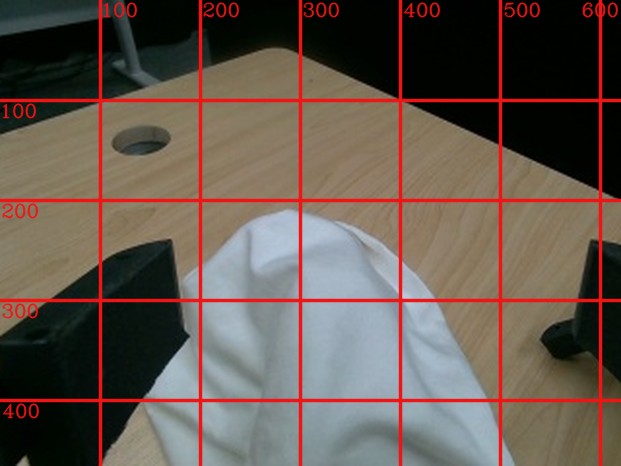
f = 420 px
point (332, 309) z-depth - 7.1 inches
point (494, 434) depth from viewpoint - 5.9 inches
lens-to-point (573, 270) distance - 11.8 inches
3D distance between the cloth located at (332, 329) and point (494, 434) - 2.8 inches
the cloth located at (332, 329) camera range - 6.8 inches
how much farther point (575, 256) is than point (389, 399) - 6.3 inches
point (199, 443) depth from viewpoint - 7.9 inches
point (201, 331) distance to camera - 8.5 inches
